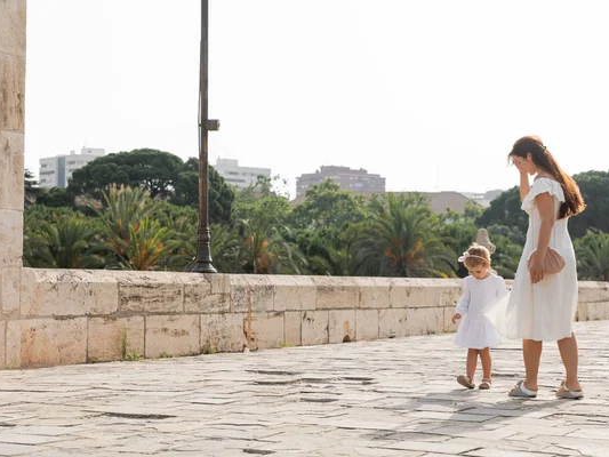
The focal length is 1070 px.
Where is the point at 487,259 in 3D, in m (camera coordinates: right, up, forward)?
(1.32, -0.23, 7.72)

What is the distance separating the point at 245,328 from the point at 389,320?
350cm

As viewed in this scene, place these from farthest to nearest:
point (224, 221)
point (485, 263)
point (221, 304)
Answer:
point (224, 221) > point (221, 304) > point (485, 263)

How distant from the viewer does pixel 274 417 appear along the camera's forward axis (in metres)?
5.46

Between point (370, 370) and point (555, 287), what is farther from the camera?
point (370, 370)

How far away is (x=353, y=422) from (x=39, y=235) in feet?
59.0

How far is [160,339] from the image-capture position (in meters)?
10.1

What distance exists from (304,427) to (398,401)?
1.28 meters

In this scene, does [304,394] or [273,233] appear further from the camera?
[273,233]

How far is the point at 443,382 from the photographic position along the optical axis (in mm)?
7646

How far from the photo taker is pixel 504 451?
4.34 metres

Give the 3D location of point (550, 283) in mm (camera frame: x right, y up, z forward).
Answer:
(1495, -337, 6515)

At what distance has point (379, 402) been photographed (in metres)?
6.19

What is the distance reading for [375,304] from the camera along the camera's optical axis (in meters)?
14.1

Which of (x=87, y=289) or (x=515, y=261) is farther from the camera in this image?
(x=515, y=261)

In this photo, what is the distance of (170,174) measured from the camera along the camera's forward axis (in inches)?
3000

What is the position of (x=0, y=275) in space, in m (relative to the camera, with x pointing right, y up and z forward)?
(-2.44, -0.38, 8.57)

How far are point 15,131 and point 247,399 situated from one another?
3.65m

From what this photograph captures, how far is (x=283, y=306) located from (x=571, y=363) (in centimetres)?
583

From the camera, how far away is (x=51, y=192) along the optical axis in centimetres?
6749

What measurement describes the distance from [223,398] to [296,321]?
19.3 ft

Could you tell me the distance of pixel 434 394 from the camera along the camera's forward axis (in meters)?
6.70

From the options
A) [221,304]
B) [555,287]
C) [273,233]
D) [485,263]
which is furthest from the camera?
[273,233]
